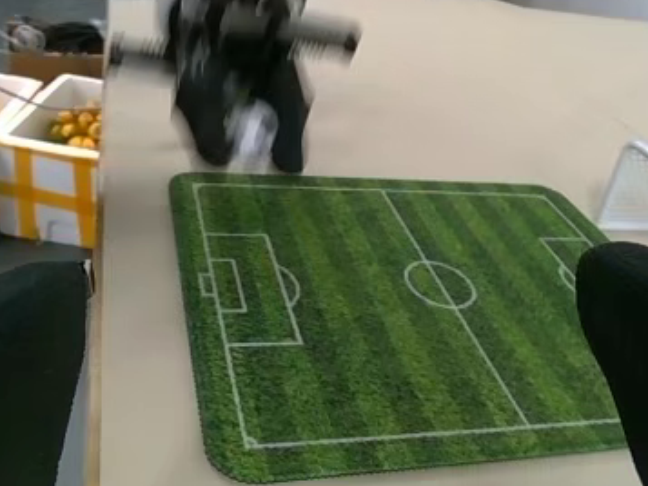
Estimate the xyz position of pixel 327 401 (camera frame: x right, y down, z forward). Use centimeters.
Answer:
(0.1, 5.7, 25.8)

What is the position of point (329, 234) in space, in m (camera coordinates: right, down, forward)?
(0.003, -0.004, 0.356)

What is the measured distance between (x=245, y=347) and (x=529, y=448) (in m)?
0.11

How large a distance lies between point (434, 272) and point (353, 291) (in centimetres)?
4.7

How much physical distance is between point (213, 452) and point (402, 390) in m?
0.08

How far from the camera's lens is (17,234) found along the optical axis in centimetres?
161.7

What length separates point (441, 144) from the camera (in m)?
0.48

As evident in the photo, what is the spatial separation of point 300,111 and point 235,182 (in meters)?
0.09

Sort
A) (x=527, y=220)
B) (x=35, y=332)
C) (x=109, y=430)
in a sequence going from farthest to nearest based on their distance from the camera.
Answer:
(x=527, y=220)
(x=109, y=430)
(x=35, y=332)

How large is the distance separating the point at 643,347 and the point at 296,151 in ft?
0.75

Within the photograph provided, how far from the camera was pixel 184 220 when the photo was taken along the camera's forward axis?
1.133 feet

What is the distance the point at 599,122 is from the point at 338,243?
32.5cm

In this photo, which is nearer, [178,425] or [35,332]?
[35,332]

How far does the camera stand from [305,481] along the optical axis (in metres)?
0.23

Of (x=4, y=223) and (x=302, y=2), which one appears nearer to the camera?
(x=302, y=2)

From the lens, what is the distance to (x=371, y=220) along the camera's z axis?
1.233 feet

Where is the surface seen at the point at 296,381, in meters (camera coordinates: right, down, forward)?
(-0.010, 0.051, 0.264)

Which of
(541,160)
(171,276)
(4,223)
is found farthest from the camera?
(4,223)

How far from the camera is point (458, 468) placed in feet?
0.80

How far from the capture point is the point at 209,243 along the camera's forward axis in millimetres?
332

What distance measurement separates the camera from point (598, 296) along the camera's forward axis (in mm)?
94

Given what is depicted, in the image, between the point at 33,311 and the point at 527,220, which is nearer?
the point at 33,311

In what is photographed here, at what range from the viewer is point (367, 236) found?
36.1 cm
